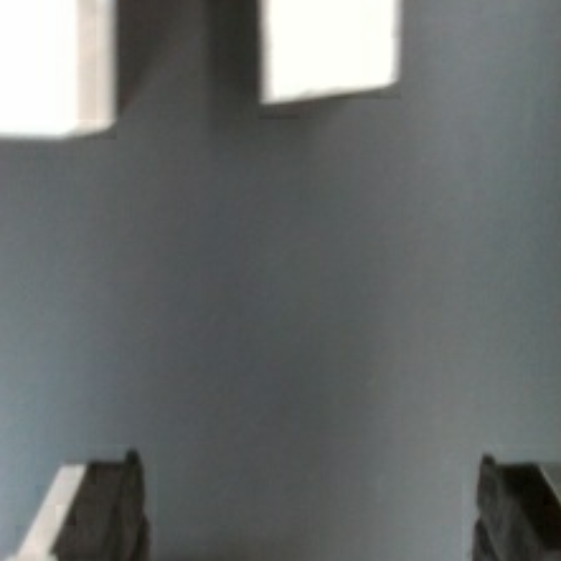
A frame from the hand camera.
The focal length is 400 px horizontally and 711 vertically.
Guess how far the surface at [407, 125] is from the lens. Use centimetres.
The surface at [407, 125] sits about 12.8 cm away.
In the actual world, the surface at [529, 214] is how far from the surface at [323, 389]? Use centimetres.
Looks like 7.7 cm.
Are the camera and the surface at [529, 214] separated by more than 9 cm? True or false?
True.
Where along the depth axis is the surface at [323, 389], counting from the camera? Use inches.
It's roughly 5.4 in from the lens.
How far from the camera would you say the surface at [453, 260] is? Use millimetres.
Roughly 135 mm.
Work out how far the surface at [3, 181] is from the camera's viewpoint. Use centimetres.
Estimated at 12.0 cm.
